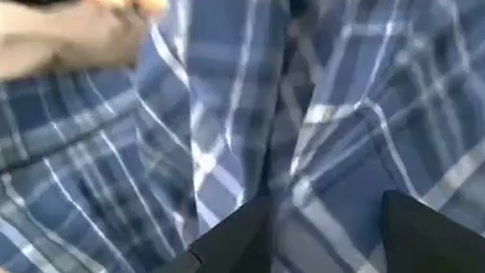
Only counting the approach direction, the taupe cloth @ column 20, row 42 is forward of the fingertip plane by 209mm.
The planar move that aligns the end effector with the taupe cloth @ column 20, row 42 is 208mm to the left and 16mm up.
